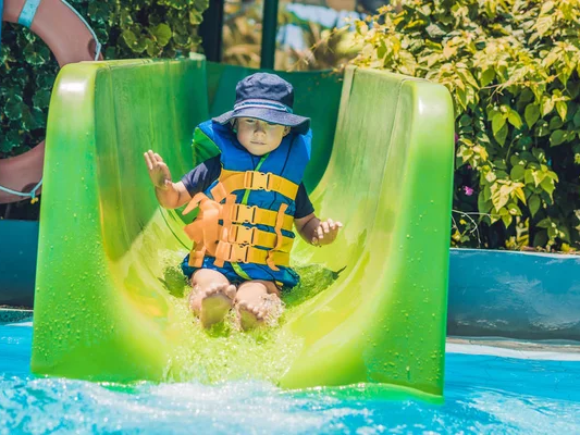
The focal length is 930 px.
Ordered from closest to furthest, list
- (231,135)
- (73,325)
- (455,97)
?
1. (73,325)
2. (231,135)
3. (455,97)

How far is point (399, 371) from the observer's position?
288 cm

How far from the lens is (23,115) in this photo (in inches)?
184

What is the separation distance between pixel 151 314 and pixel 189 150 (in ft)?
7.02

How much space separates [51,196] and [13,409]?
0.68 meters

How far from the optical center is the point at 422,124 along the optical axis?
118 inches

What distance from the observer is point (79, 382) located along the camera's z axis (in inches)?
111

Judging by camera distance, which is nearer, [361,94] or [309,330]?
[309,330]

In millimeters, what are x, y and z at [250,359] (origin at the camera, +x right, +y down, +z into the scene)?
(-123, 444, 2909)

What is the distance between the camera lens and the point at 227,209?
11.4 ft

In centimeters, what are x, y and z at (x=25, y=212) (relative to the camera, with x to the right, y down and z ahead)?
(-141, -3, 495)

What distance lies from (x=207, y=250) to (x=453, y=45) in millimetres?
1995

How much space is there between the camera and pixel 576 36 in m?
4.67

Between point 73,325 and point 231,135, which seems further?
point 231,135

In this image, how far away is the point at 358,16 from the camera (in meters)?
8.42

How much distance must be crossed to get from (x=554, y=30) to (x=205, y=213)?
2.28 meters

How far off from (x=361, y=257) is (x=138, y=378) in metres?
0.96

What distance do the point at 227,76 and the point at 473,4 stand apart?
72.7 inches

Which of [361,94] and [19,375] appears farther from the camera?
[361,94]

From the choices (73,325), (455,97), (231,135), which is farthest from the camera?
(455,97)

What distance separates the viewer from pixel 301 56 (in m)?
8.79

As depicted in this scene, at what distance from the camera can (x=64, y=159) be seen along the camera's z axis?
2.95 meters

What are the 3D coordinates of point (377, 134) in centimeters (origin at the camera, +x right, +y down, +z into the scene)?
(37, -35, 396)
